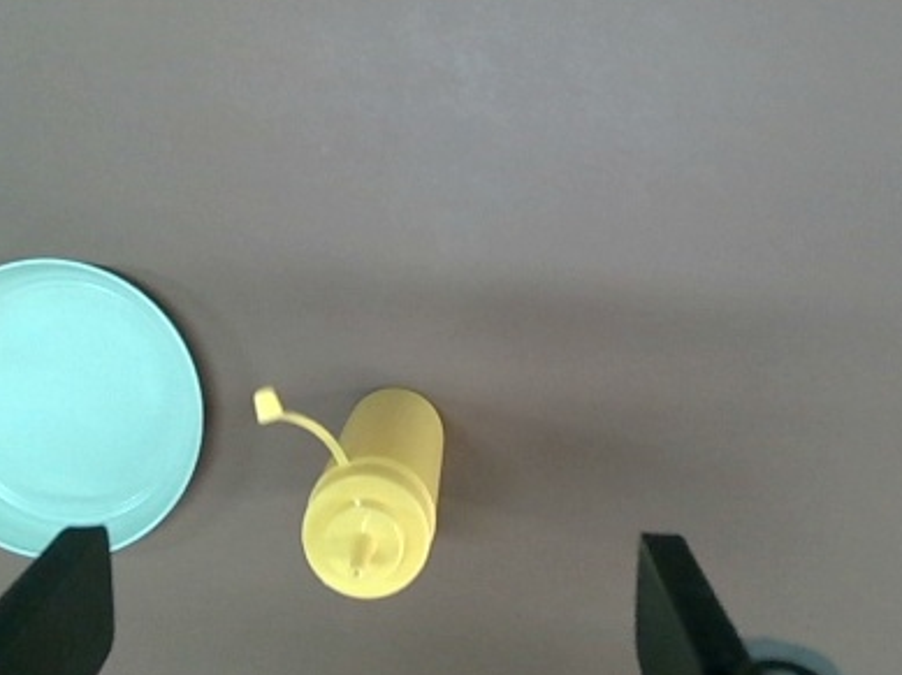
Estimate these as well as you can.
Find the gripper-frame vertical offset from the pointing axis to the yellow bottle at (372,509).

9.9 cm down

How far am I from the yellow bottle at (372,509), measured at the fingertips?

26.2 cm

